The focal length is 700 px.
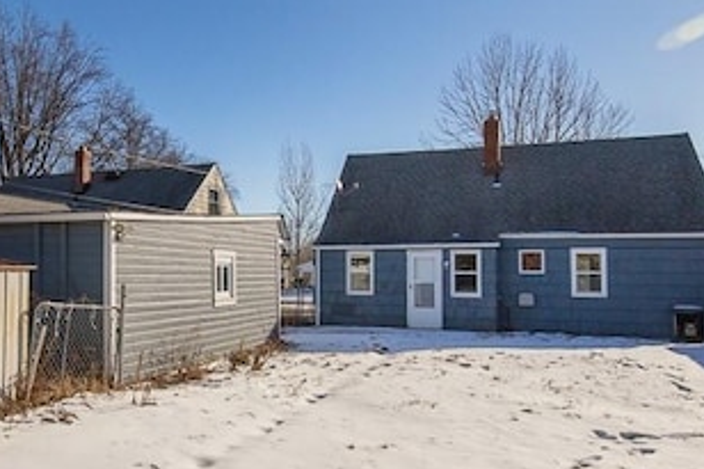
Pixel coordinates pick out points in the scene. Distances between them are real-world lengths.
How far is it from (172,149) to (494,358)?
30720mm

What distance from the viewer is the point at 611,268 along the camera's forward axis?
1877 centimetres

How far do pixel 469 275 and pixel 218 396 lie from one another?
11.4m

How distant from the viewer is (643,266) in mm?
18642

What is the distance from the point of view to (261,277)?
50.8 feet

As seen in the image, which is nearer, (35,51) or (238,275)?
(238,275)

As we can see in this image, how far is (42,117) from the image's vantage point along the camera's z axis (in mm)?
33622

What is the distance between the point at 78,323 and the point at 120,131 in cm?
2965

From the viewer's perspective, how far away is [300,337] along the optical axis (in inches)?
683

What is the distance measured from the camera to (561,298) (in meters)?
19.0

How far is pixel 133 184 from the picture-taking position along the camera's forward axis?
26.7 m

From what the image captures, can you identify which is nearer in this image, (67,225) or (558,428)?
(558,428)

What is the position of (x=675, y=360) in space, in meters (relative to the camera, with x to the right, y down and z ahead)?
(5.92, 2.39, 14.31)

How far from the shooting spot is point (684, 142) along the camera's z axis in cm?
2075

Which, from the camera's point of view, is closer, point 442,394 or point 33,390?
point 33,390

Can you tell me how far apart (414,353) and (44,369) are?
7.70 metres

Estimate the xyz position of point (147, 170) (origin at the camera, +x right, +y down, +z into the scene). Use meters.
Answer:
(-8.38, -2.61, 27.73)

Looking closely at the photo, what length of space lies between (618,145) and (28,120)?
26547 millimetres

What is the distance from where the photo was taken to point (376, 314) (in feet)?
65.4

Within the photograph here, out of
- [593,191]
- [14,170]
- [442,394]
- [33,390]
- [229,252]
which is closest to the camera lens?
[33,390]

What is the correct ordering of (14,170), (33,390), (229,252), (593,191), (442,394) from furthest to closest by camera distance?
(14,170) > (593,191) > (229,252) > (442,394) > (33,390)

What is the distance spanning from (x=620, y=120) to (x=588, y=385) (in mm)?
26320

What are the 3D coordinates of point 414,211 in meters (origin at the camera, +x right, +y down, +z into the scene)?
(1.65, -0.63, 20.61)
